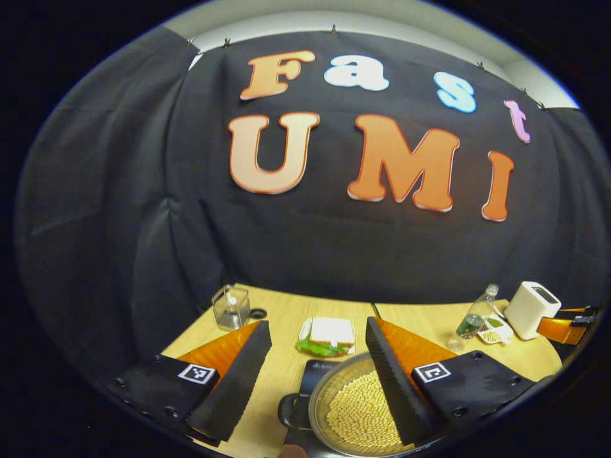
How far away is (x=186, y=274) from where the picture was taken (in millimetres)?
800

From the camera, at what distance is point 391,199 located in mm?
613

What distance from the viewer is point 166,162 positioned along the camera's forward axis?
2.235 feet

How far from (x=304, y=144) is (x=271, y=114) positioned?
194 millimetres

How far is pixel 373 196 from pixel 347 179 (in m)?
0.102

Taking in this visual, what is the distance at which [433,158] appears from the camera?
1.815 ft

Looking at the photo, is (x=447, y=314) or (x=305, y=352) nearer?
(x=305, y=352)

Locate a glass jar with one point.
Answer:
[231,307]

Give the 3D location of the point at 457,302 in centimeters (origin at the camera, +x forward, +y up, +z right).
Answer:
(67.2, -37.6, 68.3)

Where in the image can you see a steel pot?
(351,414)

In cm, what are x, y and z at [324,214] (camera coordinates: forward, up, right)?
(66.0, 5.6, 6.1)

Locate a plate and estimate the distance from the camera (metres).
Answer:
(305, 332), 0.467 metres

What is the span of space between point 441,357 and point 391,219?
24.08 inches

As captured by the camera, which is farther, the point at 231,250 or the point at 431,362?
the point at 231,250

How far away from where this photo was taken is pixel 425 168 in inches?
22.35

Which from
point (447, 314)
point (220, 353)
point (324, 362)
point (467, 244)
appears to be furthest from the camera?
point (467, 244)

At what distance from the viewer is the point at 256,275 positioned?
30.09 inches

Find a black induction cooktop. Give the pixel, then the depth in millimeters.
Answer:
[314, 373], 305 millimeters

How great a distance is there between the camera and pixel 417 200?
1.967 feet

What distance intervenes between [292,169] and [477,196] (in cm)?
69.9

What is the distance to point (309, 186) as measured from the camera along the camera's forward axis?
64.8cm
